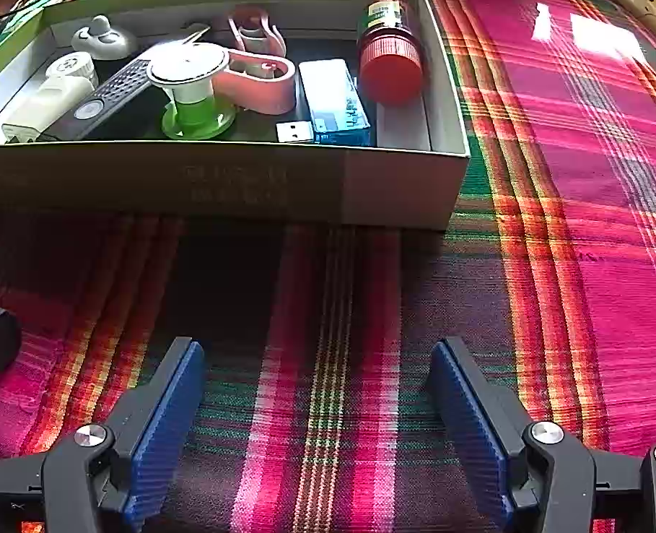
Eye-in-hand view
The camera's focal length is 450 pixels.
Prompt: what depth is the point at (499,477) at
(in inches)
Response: 2.8 inches

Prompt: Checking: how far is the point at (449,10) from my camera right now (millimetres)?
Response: 266 millimetres

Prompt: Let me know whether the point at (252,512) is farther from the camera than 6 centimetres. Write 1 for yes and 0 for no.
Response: 1

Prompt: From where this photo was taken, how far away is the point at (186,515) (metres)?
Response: 0.099 metres

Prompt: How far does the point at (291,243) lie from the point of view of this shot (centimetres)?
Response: 15.1 centimetres

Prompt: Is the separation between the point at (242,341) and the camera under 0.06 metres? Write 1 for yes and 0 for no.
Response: 0

